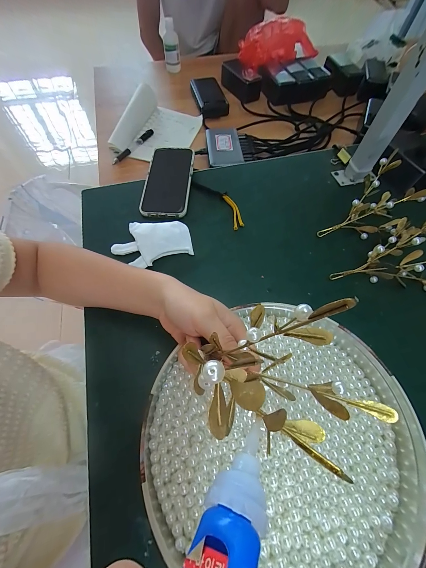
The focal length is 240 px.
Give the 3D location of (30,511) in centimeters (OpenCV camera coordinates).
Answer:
(-17.3, 21.5, 22.4)

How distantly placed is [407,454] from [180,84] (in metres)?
0.976

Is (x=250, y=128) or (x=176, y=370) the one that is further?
(x=250, y=128)

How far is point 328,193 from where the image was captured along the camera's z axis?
0.444m

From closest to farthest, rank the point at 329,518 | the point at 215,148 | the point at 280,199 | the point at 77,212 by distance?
1. the point at 329,518
2. the point at 280,199
3. the point at 215,148
4. the point at 77,212

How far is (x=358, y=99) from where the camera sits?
0.654 m

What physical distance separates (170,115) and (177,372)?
2.064ft

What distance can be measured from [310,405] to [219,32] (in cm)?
146.6

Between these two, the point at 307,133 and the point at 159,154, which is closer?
the point at 159,154

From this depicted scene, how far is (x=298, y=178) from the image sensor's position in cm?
45.6

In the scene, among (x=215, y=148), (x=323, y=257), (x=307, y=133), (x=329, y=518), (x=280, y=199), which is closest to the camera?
(x=329, y=518)

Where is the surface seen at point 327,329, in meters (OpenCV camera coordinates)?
(0.152, 0.061, 0.314)

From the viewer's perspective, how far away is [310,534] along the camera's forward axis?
0.732 feet

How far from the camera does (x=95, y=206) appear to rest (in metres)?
0.418

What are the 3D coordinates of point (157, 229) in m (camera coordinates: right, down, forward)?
(-0.087, -0.085, 0.371)

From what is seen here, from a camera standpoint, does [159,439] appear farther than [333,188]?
No

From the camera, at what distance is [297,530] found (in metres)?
0.221

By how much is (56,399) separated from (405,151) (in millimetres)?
667

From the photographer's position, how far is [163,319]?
0.245 metres

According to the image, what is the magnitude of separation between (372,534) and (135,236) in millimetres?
439

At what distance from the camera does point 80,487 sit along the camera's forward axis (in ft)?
0.883

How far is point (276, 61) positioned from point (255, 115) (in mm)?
236

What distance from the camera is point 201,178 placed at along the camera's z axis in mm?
454
